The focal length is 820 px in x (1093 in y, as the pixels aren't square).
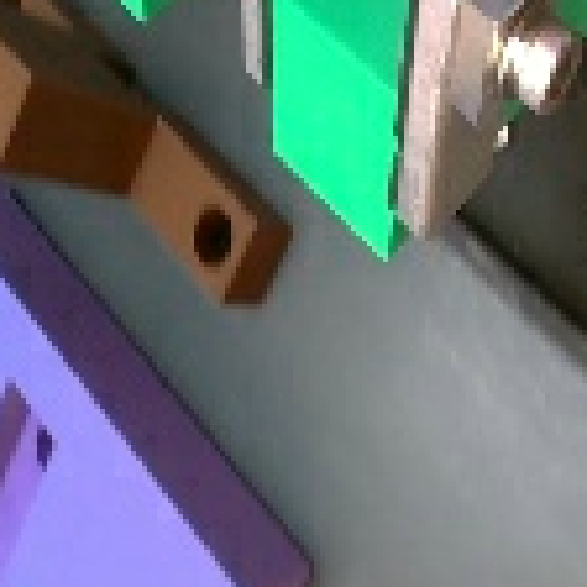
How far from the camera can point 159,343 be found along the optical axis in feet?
1.252

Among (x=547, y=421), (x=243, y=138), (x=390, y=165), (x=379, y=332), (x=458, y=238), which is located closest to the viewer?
(x=390, y=165)

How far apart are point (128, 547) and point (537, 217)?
18.0 centimetres

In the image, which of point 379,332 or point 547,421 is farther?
point 379,332

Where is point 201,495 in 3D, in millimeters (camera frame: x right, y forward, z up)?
(-36, 326, -60)

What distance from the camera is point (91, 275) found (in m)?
0.402

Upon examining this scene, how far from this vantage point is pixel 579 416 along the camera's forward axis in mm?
291

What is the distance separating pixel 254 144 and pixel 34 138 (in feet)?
0.320

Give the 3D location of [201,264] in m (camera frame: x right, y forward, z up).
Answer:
(-0.037, 0.335, 0.009)

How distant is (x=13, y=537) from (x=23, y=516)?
0.010 meters

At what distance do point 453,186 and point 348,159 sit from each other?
2.5 cm

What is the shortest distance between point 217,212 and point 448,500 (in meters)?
0.128

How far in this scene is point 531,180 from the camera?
0.965 ft

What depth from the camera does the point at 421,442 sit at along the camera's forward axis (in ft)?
1.048

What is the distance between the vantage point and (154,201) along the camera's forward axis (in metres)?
0.347

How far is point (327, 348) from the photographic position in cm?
34.0

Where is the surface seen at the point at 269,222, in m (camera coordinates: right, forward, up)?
(-0.009, 0.335, 0.022)

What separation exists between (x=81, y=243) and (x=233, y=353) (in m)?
0.097

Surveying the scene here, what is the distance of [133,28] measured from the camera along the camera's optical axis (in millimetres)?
393

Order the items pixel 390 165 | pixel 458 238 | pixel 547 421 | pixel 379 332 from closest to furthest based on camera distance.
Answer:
1. pixel 390 165
2. pixel 458 238
3. pixel 547 421
4. pixel 379 332

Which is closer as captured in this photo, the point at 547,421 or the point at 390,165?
the point at 390,165

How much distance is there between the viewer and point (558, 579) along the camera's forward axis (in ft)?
0.962
